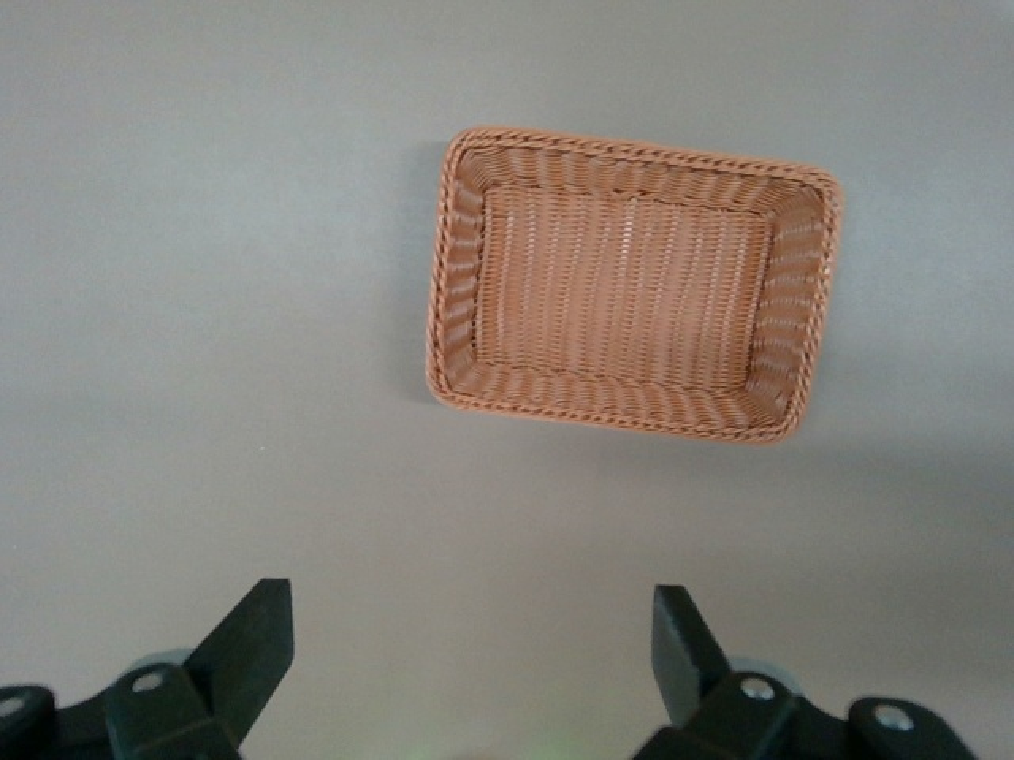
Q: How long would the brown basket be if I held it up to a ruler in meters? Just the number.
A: 0.345
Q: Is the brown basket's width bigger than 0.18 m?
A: yes
